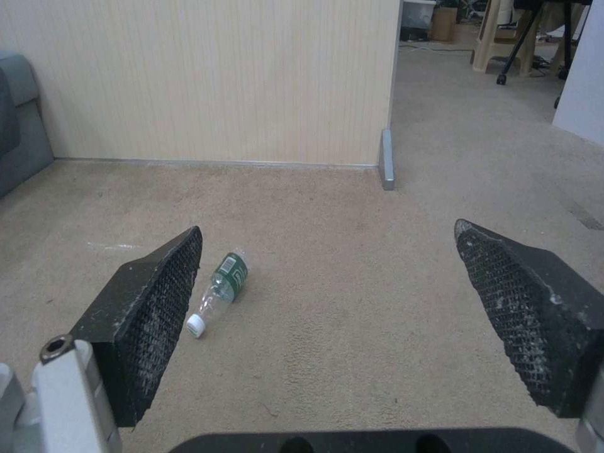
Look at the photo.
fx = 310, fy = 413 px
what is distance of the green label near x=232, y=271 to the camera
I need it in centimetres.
64 cm.
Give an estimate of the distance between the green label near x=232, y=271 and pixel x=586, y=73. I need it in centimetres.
Just about 147 cm.
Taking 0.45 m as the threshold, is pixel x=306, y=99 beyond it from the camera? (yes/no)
yes
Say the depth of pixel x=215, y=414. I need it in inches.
I'd estimate 18 in.
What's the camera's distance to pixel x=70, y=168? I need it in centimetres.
About 110 cm from the camera.
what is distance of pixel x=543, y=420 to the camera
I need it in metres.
Roughly 0.45 m.
